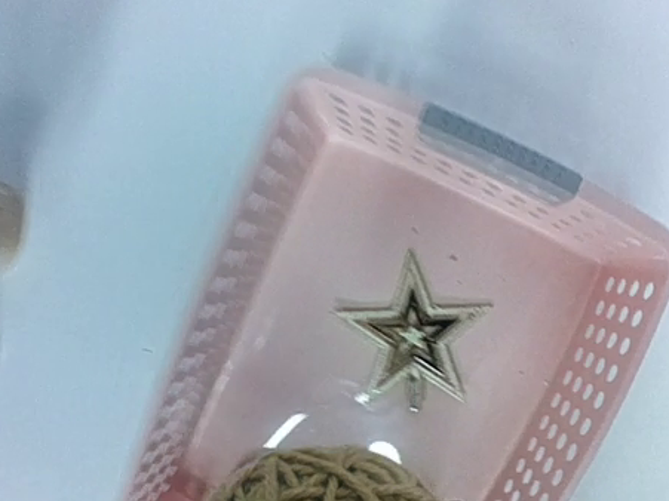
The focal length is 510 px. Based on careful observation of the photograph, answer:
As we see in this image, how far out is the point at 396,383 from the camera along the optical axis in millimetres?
302

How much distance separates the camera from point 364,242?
0.307 m

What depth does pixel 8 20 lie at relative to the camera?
352mm

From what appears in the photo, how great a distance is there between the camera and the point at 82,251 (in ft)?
1.097

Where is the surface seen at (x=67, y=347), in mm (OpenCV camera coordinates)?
(-196, 70, 335)

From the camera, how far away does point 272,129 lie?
9.43 inches

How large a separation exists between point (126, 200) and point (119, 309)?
0.246 ft

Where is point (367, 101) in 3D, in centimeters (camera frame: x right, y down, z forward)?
(1.5, -7.0, 23.3)

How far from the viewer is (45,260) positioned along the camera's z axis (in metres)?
0.339

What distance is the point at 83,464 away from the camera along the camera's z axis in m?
0.332

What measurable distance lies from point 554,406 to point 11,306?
0.391 metres

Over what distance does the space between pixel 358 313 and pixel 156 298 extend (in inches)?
5.31

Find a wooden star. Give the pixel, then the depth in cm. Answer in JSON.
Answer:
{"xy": [414, 334], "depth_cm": 30.0}

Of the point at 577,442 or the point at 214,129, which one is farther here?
the point at 214,129

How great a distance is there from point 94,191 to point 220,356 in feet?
0.499

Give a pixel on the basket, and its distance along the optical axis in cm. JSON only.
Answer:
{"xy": [249, 289], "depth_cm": 30.1}

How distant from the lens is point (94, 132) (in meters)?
0.336

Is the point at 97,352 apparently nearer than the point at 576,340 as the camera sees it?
No
